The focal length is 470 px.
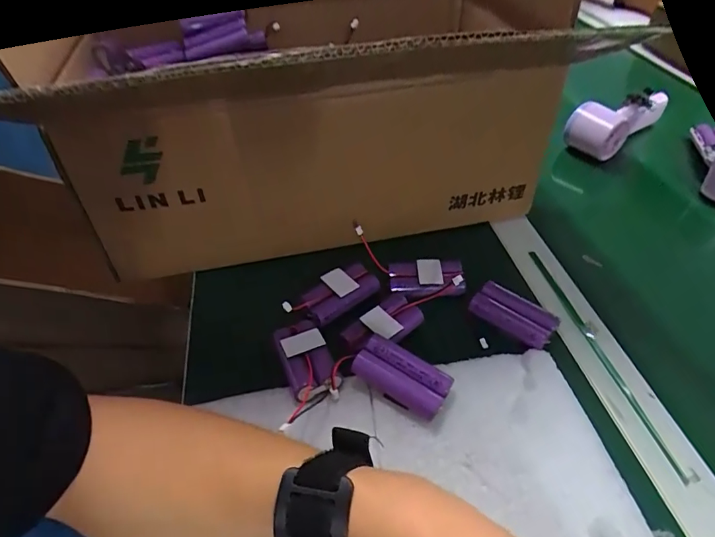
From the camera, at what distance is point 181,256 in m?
0.419

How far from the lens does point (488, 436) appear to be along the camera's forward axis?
1.019 ft

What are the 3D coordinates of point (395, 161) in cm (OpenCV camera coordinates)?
(4.0, -11.4, 50.2)

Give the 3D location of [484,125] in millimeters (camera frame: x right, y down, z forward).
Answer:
(142, -159, 525)

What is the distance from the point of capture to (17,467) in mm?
229

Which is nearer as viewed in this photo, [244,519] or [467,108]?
[244,519]

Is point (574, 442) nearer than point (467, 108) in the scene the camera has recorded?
Yes

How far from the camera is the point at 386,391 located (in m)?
0.331

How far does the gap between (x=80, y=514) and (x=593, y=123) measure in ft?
2.031

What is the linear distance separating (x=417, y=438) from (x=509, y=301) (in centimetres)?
14.1

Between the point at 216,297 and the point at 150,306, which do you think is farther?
the point at 150,306

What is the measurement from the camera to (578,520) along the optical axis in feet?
0.901

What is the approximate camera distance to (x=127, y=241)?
0.390 meters

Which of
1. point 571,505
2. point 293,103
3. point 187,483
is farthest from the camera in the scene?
point 293,103

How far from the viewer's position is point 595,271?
650 mm

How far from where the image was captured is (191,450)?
254mm

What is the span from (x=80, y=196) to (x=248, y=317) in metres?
0.214

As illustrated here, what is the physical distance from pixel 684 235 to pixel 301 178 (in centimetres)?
46.9

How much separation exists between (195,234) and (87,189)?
89 millimetres

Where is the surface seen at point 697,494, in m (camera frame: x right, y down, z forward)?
(0.211, 0.140, 0.292)

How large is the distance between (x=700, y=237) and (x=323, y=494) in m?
0.568

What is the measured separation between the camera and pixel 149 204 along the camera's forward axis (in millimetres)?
371

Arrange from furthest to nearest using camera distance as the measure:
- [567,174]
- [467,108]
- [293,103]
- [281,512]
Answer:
1. [567,174]
2. [467,108]
3. [293,103]
4. [281,512]
